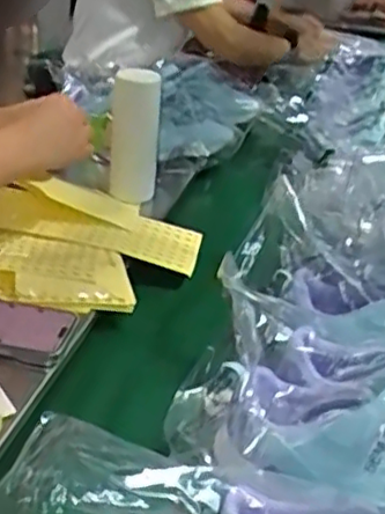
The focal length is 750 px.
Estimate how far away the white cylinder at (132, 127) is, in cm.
105.5
